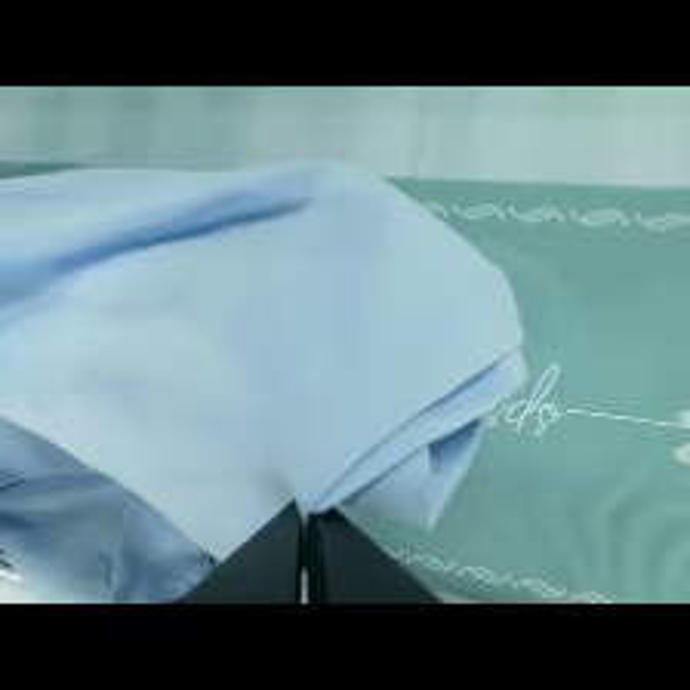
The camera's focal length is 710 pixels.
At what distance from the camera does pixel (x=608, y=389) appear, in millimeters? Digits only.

412

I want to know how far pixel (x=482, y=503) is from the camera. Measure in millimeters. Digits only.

450

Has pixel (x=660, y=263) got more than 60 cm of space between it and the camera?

No.

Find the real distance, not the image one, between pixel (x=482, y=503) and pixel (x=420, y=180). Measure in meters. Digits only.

0.210

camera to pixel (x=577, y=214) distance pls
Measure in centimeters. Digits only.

41.6

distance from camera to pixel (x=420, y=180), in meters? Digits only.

0.452

